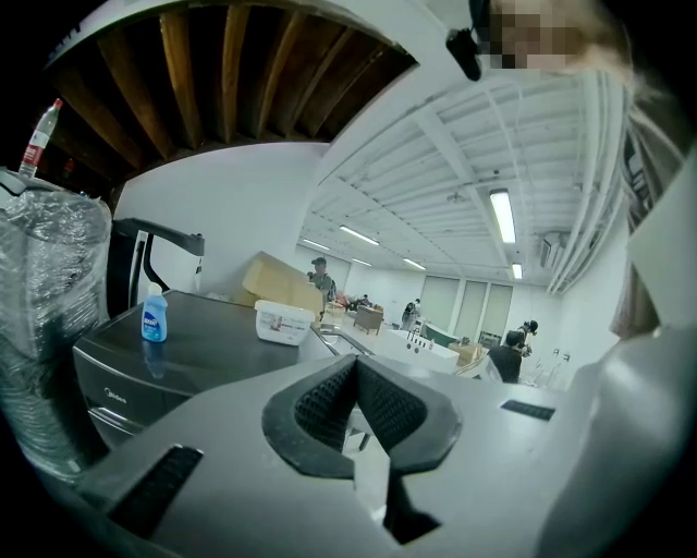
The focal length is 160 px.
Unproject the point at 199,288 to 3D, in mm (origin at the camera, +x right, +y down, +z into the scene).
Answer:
(-1296, 94, 1117)

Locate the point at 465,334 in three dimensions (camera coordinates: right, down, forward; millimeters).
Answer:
(3781, 1870, 4614)

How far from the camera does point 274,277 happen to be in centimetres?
101.7

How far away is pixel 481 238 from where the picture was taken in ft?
8.712

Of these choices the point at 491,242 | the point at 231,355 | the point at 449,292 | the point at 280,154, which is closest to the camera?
the point at 231,355

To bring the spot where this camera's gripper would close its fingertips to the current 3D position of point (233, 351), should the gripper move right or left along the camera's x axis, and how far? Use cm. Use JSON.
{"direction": "left", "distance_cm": 26.6}

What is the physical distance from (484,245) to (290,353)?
3974mm

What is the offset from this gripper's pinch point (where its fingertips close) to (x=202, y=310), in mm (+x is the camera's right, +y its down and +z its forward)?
(-493, 53, 313)

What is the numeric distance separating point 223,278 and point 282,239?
0.682 m

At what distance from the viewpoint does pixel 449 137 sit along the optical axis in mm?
1052

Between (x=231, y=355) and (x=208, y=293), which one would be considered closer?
(x=231, y=355)

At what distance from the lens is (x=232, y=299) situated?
50.24 inches

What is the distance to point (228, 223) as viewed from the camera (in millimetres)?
1206

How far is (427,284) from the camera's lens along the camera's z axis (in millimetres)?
5329

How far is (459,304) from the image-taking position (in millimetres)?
4713

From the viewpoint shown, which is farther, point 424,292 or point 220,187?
point 424,292

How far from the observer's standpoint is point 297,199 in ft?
5.240

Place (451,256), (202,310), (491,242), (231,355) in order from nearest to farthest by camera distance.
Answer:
(231,355) → (202,310) → (491,242) → (451,256)

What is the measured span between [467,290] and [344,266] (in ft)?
14.181

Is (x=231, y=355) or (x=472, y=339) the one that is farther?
(x=472, y=339)

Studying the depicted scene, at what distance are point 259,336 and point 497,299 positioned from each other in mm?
6213

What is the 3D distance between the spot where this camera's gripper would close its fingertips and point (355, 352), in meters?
1.269

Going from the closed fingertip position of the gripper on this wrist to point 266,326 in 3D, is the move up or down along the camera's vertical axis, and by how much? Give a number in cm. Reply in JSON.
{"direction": "down", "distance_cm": 7.7}

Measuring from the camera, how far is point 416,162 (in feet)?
5.364

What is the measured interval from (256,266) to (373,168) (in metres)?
1.961

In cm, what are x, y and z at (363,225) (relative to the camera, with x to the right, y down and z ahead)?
(31.2, -131.4, 399.6)

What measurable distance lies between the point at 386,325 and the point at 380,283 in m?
1.399
